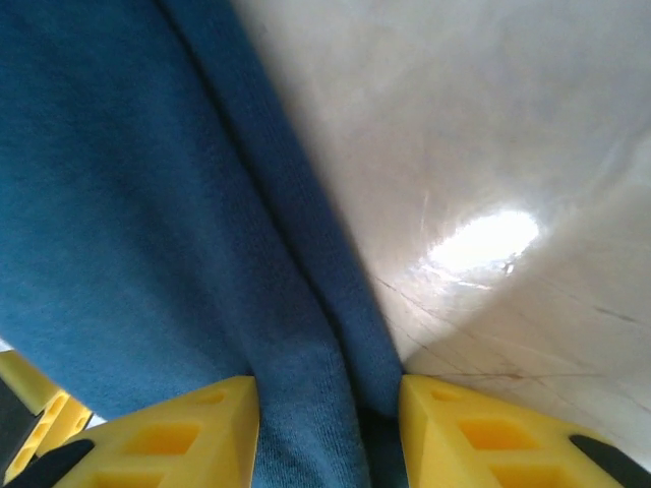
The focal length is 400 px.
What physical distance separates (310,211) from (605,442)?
2.32 inches

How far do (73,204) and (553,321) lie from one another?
94 mm

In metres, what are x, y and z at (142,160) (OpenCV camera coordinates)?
(-0.034, -0.016, 0.076)

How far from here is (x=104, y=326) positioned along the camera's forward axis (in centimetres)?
9.9

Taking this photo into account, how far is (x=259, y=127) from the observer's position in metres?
0.065

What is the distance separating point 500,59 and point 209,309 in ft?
0.238

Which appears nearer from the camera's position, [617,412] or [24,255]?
[617,412]

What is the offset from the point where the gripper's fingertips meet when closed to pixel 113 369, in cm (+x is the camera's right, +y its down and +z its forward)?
(-5.7, -0.2, 1.3)

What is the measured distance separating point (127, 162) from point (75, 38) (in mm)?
22

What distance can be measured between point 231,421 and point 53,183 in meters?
0.061

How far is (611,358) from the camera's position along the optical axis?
0.198ft

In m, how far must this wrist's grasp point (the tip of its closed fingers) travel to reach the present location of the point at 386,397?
0.014

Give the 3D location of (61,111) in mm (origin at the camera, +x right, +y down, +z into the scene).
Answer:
(-49, -25, 75)

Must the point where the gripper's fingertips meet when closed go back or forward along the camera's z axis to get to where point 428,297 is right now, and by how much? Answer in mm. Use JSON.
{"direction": "back", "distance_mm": 22}

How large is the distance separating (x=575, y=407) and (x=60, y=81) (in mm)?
110

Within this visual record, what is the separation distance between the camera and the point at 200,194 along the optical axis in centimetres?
7.2

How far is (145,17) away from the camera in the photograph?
0.063m

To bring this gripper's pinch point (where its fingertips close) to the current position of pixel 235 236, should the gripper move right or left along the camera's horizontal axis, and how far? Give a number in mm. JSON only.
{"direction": "left", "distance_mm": 17}

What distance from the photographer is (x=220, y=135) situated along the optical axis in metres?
0.069

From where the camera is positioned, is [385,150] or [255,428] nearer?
[385,150]

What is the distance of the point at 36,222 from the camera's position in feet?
0.287

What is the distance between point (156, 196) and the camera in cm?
7.9

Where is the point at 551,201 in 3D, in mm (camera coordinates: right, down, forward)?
(29, -5, 50)

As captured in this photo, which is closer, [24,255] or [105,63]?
[105,63]

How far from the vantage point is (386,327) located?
82 millimetres
